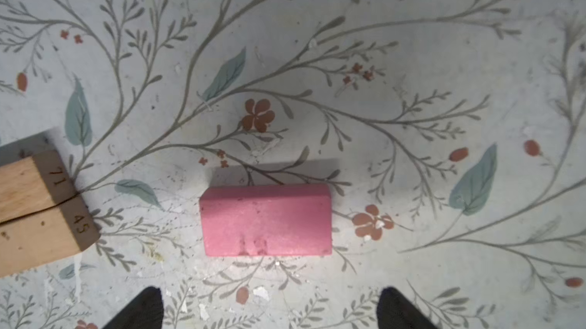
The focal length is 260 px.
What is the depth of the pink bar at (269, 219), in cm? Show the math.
Physical size ≈ 6.0 cm
Edges: (201, 221), (331, 219)
Size in pixels = √((331 - 201)² + (221 - 219)²) = 130 px
Depth = focal length × physical size / size in pixels = 260 × 6.0 / 130 = 12.0 cm
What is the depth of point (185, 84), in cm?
12.3
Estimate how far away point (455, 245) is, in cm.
12.9
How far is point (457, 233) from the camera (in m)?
0.128
